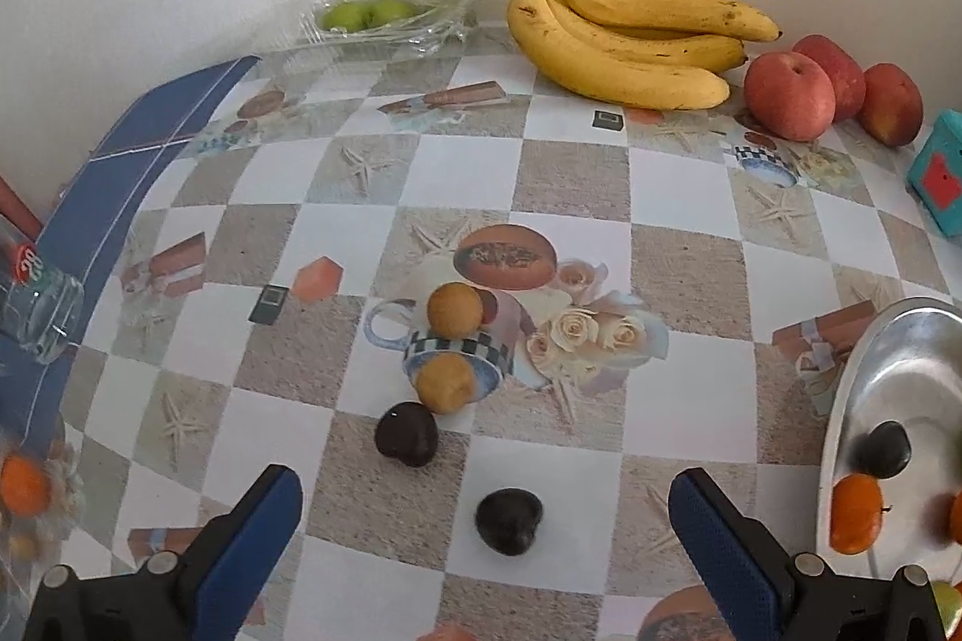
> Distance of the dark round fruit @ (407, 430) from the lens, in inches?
6.9 in
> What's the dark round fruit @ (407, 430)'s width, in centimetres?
2.5 cm
